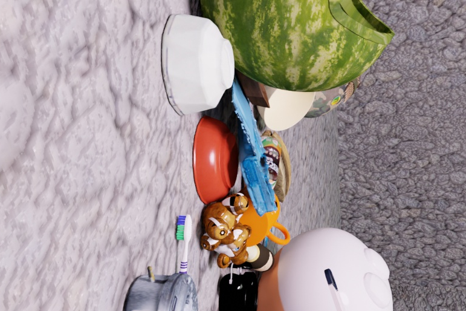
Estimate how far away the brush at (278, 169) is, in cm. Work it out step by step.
Edges: (269, 129), (282, 202)
Actual span across the line of sight ≈ 14.5 cm
Span in pixels = √((282 - 269)² + (202 - 129)²) = 74 px
Focal length ≈ 550 px
Depth = focal length × actual span / span in pixels = 550 × 14.5 / 74 = 107.8 cm
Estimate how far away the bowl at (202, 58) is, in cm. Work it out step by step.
Edges: (190, 15), (190, 114)
Actual span across the line of sight ≈ 11.6 cm
Span in pixels = 114 - 15 = 99 px
Depth = focal length × actual span / span in pixels = 550 × 11.6 / 99 = 64.4 cm
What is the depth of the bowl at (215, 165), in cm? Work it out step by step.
Edges: (207, 115), (206, 204)
Actual span across the line of sight ≈ 12.2 cm
Span in pixels = √((207 - 206)² + (204 - 115)²) = 89 px
Depth = focal length × actual span / span in pixels = 550 × 12.2 / 89 = 75.4 cm
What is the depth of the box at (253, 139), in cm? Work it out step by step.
Edges: (234, 80), (264, 213)
Actual span across the line of sight ≈ 20.1 cm
Span in pixels = √((264 - 234)² + (213 - 80)²) = 136 px
Depth = focal length × actual span / span in pixels = 550 × 20.1 / 136 = 81.3 cm
